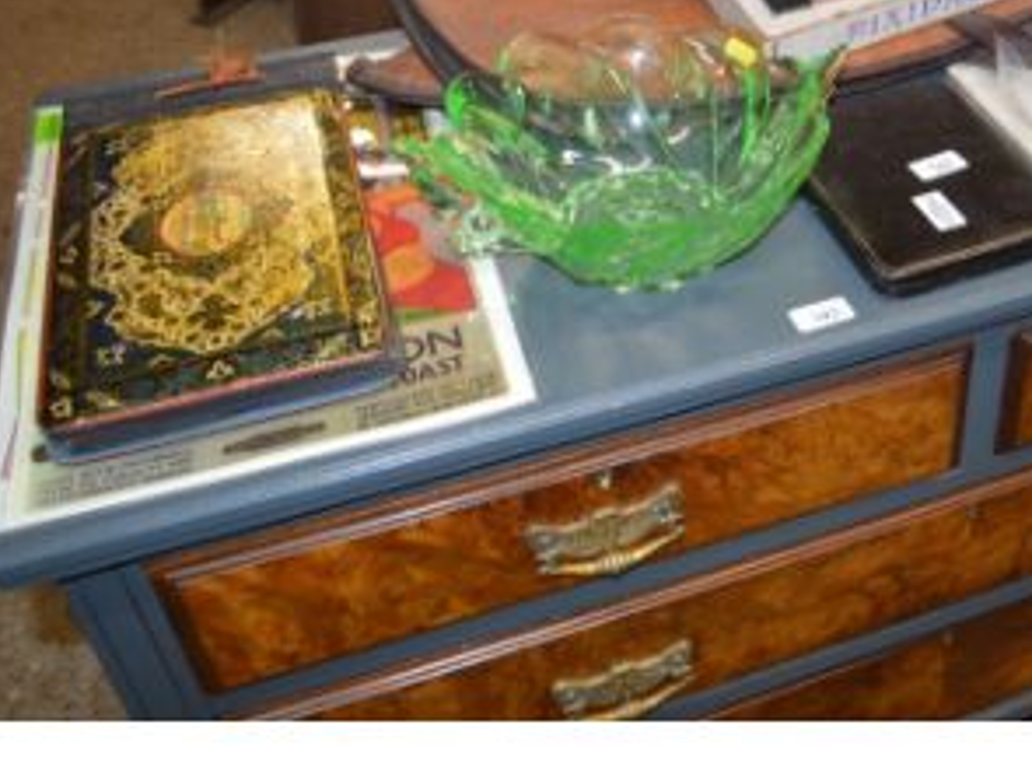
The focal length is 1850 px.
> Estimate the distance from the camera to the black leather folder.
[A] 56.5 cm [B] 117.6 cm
[B] 117.6 cm
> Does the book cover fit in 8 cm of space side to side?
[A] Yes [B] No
[B] No
